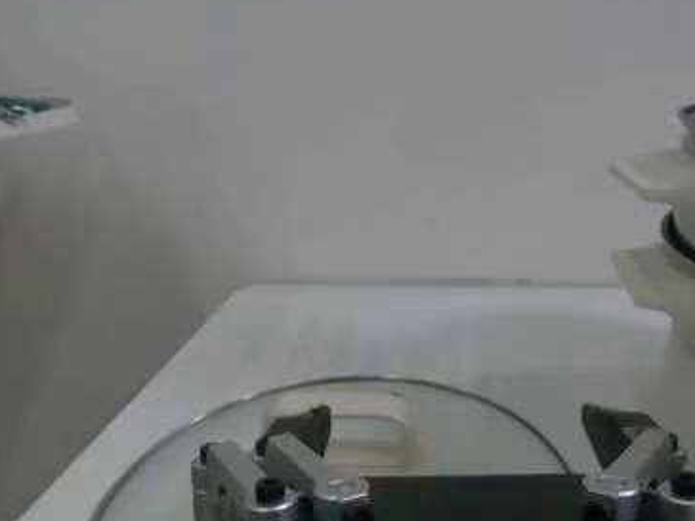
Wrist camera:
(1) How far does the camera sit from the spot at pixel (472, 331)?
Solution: 589 mm
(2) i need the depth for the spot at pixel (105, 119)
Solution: 719 mm
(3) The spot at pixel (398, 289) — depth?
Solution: 701 mm
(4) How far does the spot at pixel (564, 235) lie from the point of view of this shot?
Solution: 666 mm
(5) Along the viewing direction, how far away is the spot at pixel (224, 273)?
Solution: 753 mm
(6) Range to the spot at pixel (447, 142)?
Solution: 659 mm
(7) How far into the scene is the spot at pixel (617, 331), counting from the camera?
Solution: 566 mm
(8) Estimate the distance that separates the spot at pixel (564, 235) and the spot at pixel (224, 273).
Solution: 391 mm
